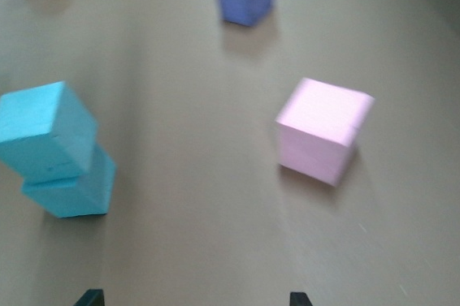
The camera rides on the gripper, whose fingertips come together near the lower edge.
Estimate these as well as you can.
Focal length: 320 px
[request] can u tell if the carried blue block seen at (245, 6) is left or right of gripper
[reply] Right.
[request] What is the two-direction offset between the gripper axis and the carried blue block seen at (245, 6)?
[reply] 4.7cm to the right, 27.2cm up.
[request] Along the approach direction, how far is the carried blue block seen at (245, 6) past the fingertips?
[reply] Approx. 29.9cm.
